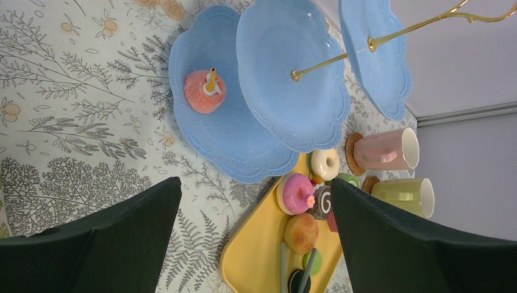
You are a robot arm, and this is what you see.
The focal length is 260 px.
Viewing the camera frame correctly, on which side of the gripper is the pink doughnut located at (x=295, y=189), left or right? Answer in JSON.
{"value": "right"}

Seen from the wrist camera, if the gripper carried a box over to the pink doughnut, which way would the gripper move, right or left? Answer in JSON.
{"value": "right"}

